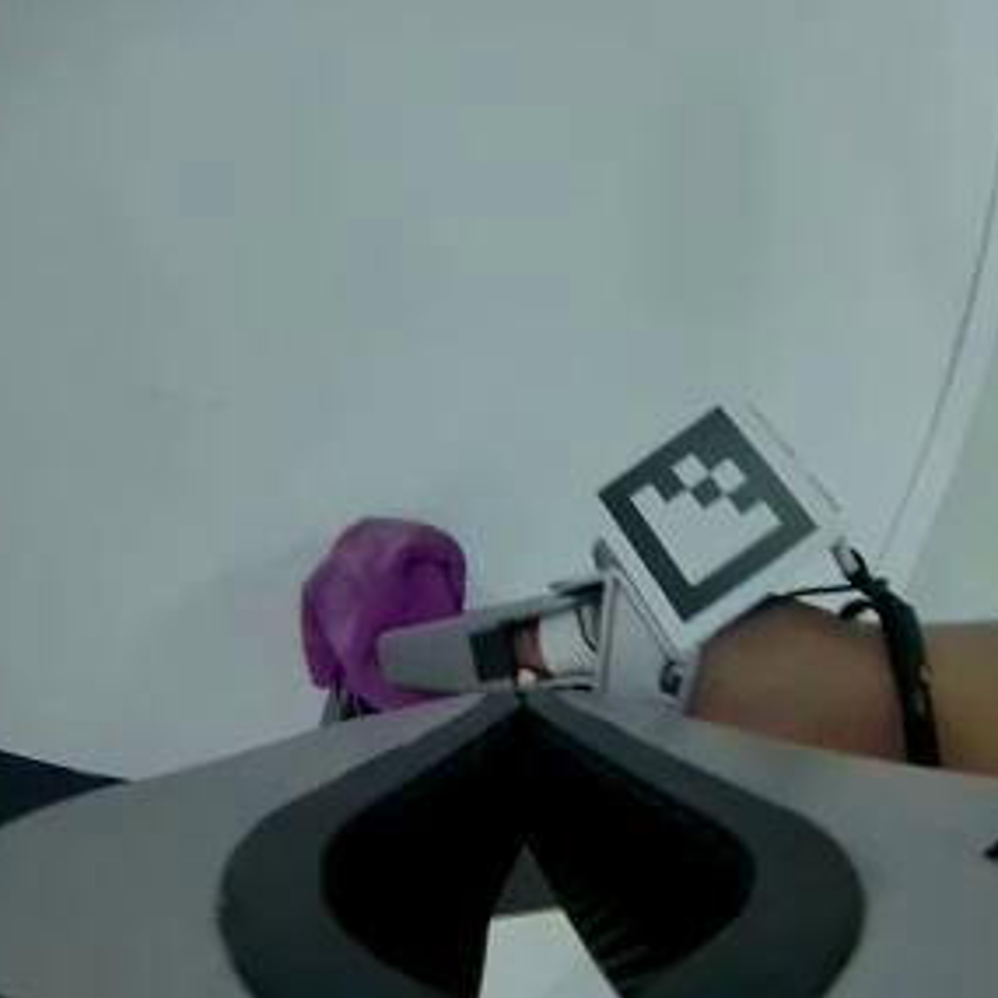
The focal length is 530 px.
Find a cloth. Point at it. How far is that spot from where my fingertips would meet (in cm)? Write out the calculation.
Where the fingertips would meet: pixel (553, 683), depth ~ 11.0 cm
Cloth: pixel (386, 576), depth ~ 22.2 cm
Ahead = object depth - fingertip depth = 22.2 - 11.0 = 11.2 cm
Right of the fingertips ~ -6.4 cm
Down from the fingertips ~ 0.6 cm
Straight-line distance = sqrt(ahead**2 + right**2 + down**2) = sqrt(11.2**2 + (-6.4)**2 + 0.6**2) = 12.9 cm
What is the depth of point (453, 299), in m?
0.282
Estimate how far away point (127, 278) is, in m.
0.220
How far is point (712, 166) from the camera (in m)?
0.315
